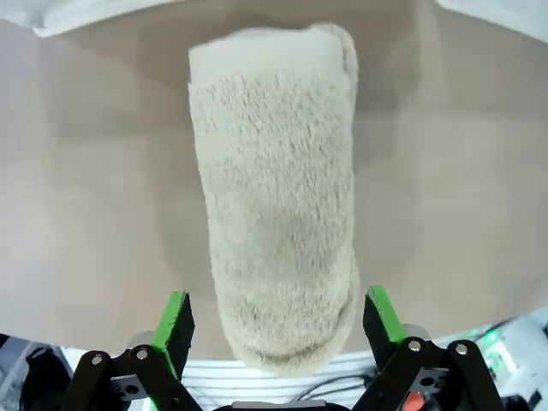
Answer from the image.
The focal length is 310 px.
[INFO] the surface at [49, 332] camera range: 27.3 centimetres
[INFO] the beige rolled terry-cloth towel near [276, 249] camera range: 15.2 centimetres
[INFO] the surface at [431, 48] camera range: 19.3 centimetres
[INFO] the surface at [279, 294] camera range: 16.0 centimetres
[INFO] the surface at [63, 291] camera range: 25.4 centimetres
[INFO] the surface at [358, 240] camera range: 24.2 centimetres
